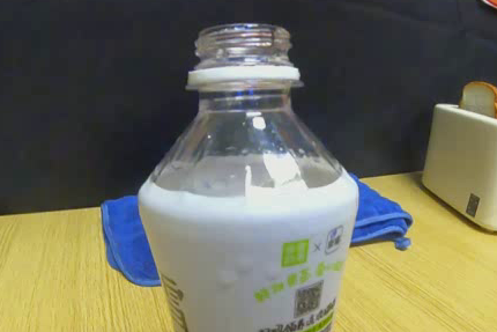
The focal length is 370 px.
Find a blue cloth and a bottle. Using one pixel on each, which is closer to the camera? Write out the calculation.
Blue cloth: at (384, 222), depth ≈ 40.1 cm
Bottle: at (250, 193), depth ≈ 7.6 cm
Depths: 7.6 < 40.1
Closer to the camera: bottle
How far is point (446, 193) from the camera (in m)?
0.510
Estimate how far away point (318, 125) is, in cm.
50.5
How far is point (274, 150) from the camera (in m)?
0.083
